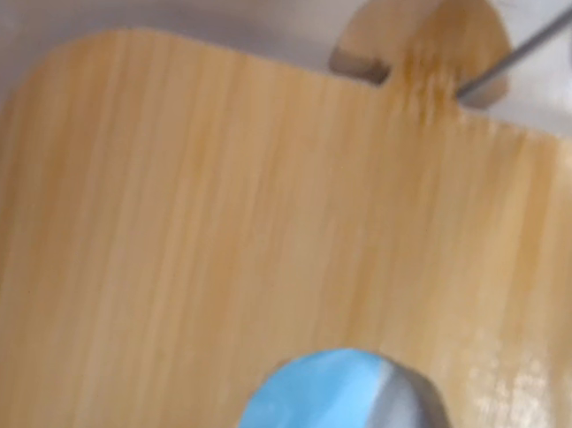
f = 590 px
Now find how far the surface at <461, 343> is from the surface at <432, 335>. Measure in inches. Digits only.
0.2
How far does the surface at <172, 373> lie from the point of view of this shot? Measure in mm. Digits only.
82
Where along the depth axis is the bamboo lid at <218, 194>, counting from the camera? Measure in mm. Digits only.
87
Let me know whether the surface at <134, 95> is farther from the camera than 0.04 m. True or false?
True.
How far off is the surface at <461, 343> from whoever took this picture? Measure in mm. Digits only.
91
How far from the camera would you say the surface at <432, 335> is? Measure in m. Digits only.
0.090
